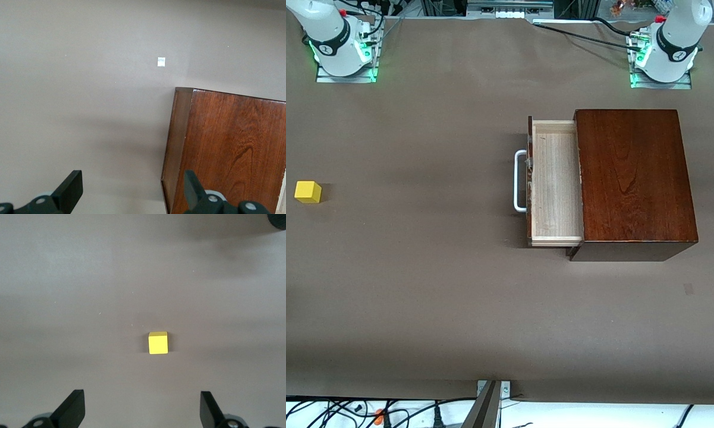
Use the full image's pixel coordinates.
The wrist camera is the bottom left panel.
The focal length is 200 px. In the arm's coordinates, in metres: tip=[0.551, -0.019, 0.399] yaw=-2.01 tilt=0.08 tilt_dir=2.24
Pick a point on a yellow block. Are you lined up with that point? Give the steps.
Yellow block: at (157, 343)
Where the gripper would land: (156, 319)
Offset right in the image ≈ 0.003 m
Offset up in the image ≈ -0.057 m
Image right, in the arm's axes = (cos(yaw), sin(yaw)) = (cos(-2.01), sin(-2.01)) = (-0.425, -0.905)
Image up, in the arm's axes = (-sin(yaw), cos(yaw)) = (0.905, -0.425)
Move = offset right × image right + offset up × image up = 0.003 × (-0.425, -0.905) + (-0.057) × (0.905, -0.425) = (-0.053, 0.022) m
Target = tip + move = (0.551, -0.019) + (-0.053, 0.022) = (0.498, 0.003) m
Length of the move = √((-0.053)² + 0.022²) = 0.057 m
Lined up (within 0.02 m)? 0.057 ≥ 0.02, so no
